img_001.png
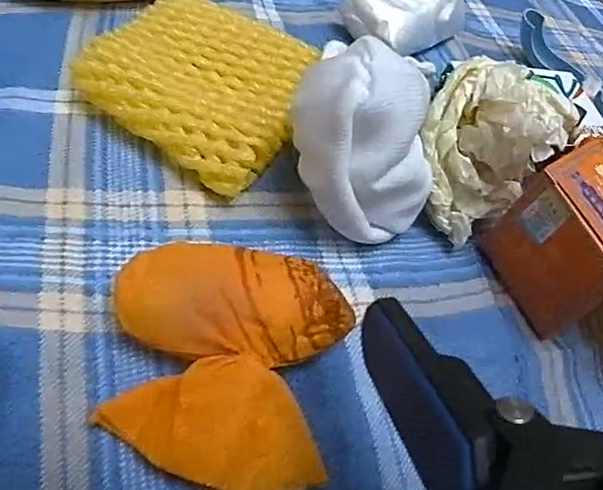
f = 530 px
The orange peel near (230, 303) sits 0.126m from the camera.
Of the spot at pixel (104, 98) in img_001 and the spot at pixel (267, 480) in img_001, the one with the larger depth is the spot at pixel (104, 98) in img_001.
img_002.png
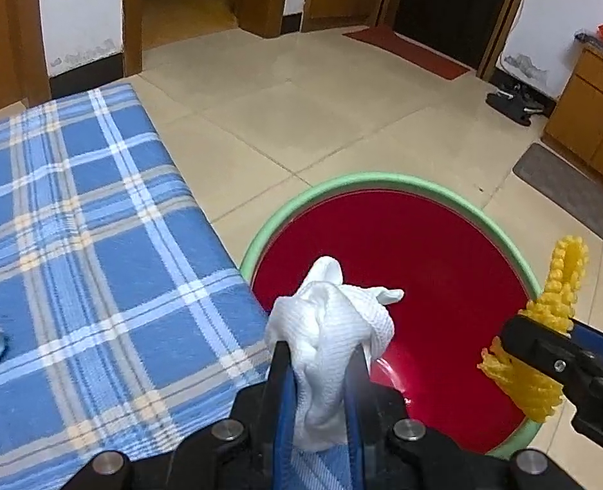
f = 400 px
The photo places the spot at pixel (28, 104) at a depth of 1.229m.
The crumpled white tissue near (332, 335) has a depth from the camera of 0.105m.
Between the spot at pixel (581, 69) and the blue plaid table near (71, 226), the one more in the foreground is the blue plaid table near (71, 226).
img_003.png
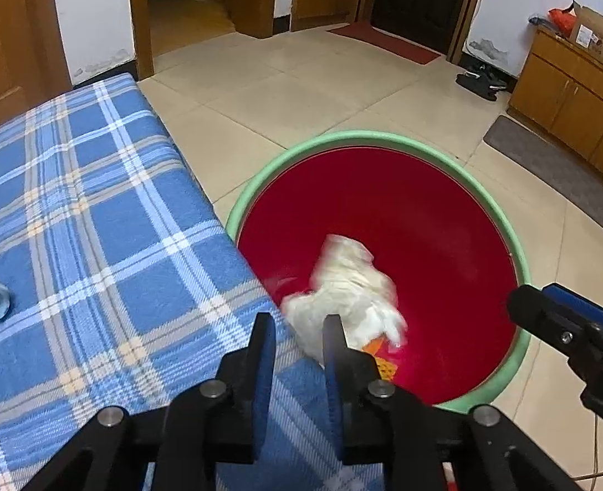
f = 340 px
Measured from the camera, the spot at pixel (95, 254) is 0.174m away.
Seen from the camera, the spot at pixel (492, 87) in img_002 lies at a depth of 2.161m.
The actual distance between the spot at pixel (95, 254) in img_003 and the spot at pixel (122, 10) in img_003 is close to 1.568m.
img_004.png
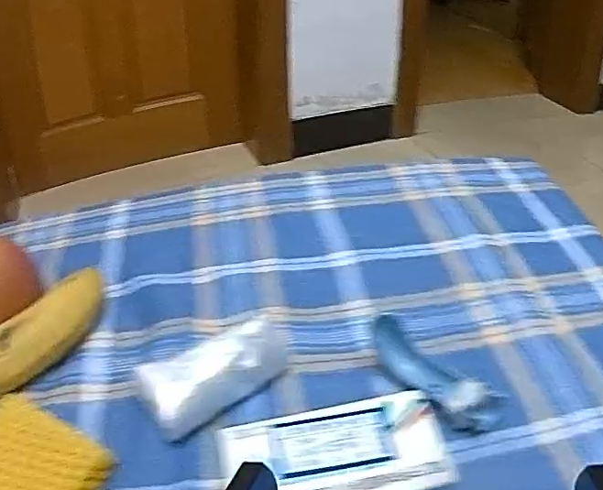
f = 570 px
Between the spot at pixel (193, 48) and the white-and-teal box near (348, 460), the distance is 1.660m.
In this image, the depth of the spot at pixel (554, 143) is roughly 1.839m.
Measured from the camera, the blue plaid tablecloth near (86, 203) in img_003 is 0.197m away.
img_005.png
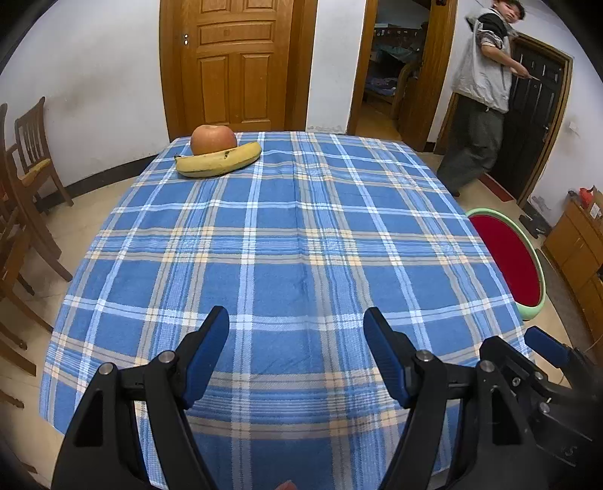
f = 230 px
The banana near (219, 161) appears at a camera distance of 0.297m.
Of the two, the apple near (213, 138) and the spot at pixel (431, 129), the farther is the spot at pixel (431, 129).
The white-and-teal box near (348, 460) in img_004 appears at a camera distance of 0.210m.
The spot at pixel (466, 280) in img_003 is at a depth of 0.310m.
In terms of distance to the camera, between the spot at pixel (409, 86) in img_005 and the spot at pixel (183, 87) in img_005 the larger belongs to the spot at pixel (409, 86) in img_005.
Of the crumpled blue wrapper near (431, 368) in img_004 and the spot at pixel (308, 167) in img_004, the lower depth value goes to the crumpled blue wrapper near (431, 368) in img_004.
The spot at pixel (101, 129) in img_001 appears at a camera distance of 0.174m.
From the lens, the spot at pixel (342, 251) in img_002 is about 0.361m away.
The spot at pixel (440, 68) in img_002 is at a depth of 2.171m.
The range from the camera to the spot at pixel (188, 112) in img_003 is 1.282m.
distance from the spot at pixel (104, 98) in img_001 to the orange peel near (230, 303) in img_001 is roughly 0.089m
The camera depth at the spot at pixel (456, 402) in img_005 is 0.129m.
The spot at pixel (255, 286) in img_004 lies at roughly 0.333m from the camera.
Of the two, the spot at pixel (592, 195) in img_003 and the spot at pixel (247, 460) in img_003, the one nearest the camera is the spot at pixel (247, 460) in img_003.
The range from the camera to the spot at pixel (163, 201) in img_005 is 0.273m.
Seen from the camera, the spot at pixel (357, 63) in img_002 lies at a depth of 1.950m.
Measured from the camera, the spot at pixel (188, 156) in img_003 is 1.103m away.
